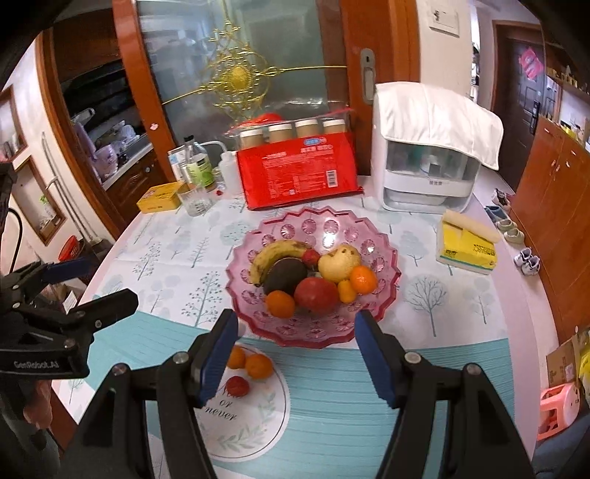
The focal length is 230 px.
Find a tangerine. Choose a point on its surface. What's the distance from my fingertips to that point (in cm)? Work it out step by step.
Where the fingertips would meet: at (297, 315), depth ≈ 12.9 cm
Tangerine: at (363, 280), depth ≈ 31.9 cm
Forward = object depth - fingertip depth = 31.9 - 12.9 = 19.0 cm
Right of the fingertips ≈ 9.9 cm
Down from the fingertips ≈ 0.3 cm
Straight-line distance = √(forward² + right² + down²) = √(19.0² + 9.9² + 0.3²) = 21.4 cm
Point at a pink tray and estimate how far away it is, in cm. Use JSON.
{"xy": [324, 228], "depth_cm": 43.8}
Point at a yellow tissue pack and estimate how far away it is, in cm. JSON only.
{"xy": [461, 248], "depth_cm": 34.7}
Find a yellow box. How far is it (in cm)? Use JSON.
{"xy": [158, 198], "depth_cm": 62.5}
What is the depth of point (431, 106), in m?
0.302
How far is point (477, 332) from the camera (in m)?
0.284
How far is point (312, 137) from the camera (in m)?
0.470
